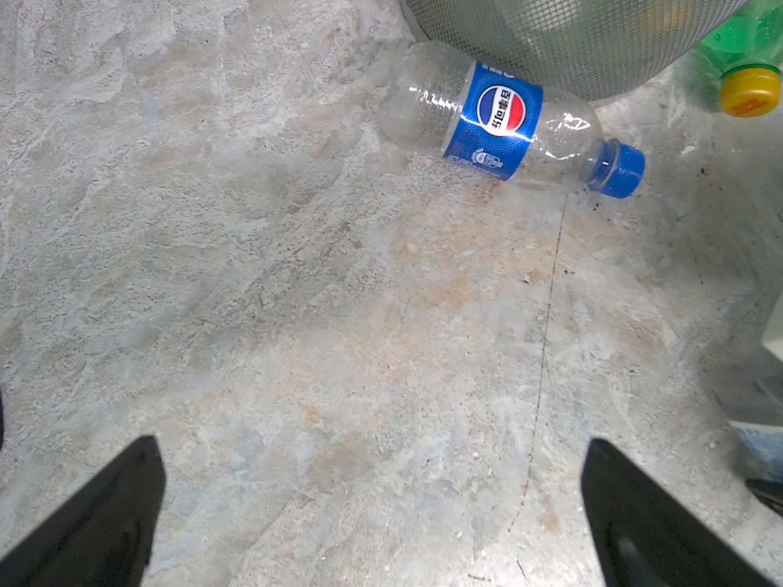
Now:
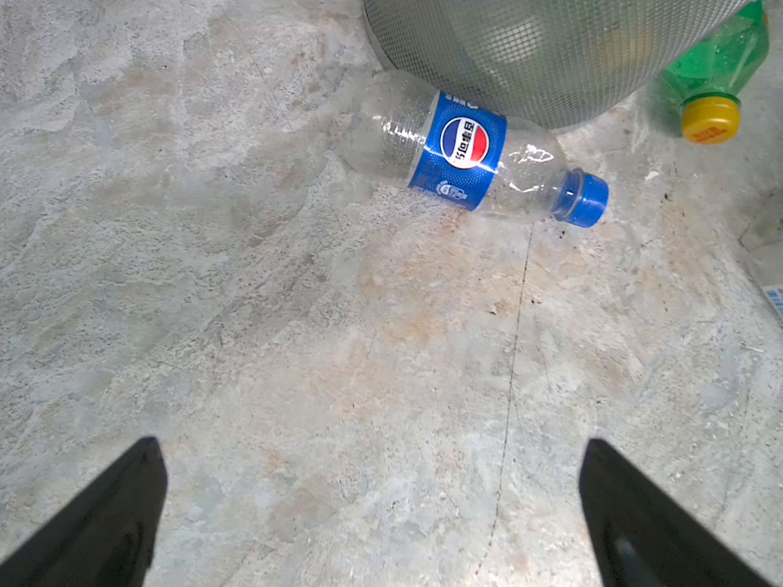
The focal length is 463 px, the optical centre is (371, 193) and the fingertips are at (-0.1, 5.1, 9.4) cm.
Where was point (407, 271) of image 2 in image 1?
[441, 240]
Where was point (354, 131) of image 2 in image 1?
[390, 100]
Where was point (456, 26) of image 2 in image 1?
out of view
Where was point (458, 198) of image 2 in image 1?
[493, 167]
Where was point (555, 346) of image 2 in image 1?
[588, 316]
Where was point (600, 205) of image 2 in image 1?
[636, 176]
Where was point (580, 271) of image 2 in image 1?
[614, 243]
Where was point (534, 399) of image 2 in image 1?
[567, 366]
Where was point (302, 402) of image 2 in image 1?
[338, 362]
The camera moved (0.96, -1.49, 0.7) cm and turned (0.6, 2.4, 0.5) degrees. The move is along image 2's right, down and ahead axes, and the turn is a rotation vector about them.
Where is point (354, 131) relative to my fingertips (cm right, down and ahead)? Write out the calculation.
Same point in image 1: (390, 100)
Lens distortion: small, but non-square pixels can throw off triangulation
Estimated depth ~ 26.8 cm
Right of the camera ~ -1.0 cm
Down from the camera ~ -3.4 cm
From the fingertips = (right, down, depth) - fingertips = (-1.0, -3.4, 26.8) - (-0.1, 5.1, 9.4) = (-0.9, -8.5, 17.4) cm
Between the fingers? no
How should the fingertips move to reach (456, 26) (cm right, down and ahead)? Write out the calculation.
Same point in image 1: out of view, so can't triangulate
Estimated depth ~ 24.1 cm
Right of the camera ~ 4.5 cm
Down from the camera ~ -8.1 cm
From the fingertips = (right, down, depth) - fingertips = (4.5, -8.1, 24.1) - (-0.1, 5.1, 9.4) = (4.6, -13.2, 14.7) cm
Between the fingers? no
